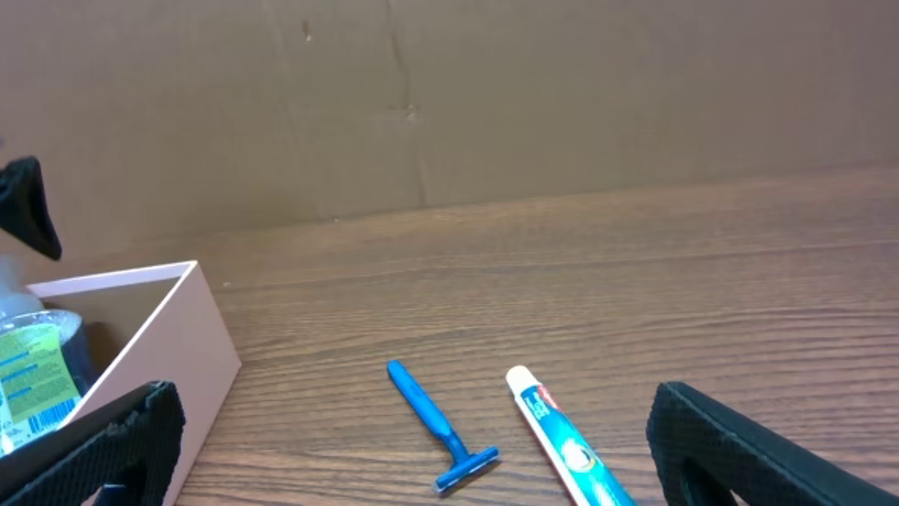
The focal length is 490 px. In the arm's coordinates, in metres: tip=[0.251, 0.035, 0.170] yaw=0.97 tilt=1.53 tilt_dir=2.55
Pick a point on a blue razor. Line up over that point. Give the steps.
Blue razor: pixel (468, 462)
Where the gripper would land: below the picture
Offset right in the picture ~ 0.003 m
Offset up in the picture ~ 0.125 m
Picture right, in the arm's axes = (cos(yaw), sin(yaw)) = (cos(0.97), sin(0.97)) = (0.565, 0.825)
Picture up, in the arm's axes = (-sin(yaw), cos(yaw)) = (-0.825, 0.565)
Move = offset right * picture right + offset up * picture up = 0.003 * (0.565, 0.825) + 0.125 * (-0.825, 0.565) = (-0.101, 0.073) m
Target = tip + move = (0.251, 0.035) + (-0.101, 0.073) = (0.150, 0.108) m
Length of the move = sqrt((-0.101)**2 + 0.073**2) = 0.125 m
Lined up already (within 0.02 m)? 0.125 >= 0.02, so no
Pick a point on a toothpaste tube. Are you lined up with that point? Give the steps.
Toothpaste tube: pixel (583, 483)
Where the gripper would land: below the picture
Offset right in the picture ~ 0.061 m
Offset up in the picture ~ 0.097 m
Picture right, in the arm's axes = (cos(yaw), sin(yaw)) = (cos(0.97), sin(0.97)) = (0.565, 0.825)
Picture up, in the arm's axes = (-sin(yaw), cos(yaw)) = (-0.825, 0.565)
Move = offset right * picture right + offset up * picture up = 0.061 * (0.565, 0.825) + 0.097 * (-0.825, 0.565) = (-0.046, 0.105) m
Target = tip + move = (0.251, 0.035) + (-0.046, 0.105) = (0.205, 0.140) m
Length of the move = sqrt((-0.046)**2 + 0.105**2) = 0.115 m
Lined up (within 0.02 m)? 0.115 >= 0.02, so no
